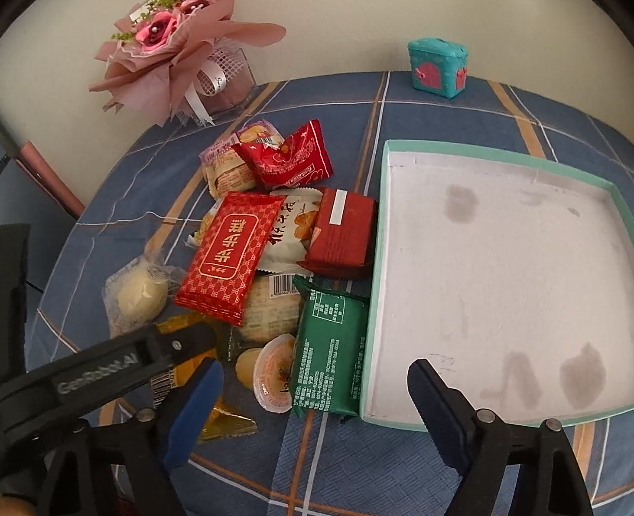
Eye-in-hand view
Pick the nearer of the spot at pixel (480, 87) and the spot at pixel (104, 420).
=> The spot at pixel (104, 420).
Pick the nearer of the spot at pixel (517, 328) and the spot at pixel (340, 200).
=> The spot at pixel (517, 328).
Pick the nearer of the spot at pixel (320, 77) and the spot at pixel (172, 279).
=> The spot at pixel (172, 279).
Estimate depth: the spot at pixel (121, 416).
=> 16.8 cm.
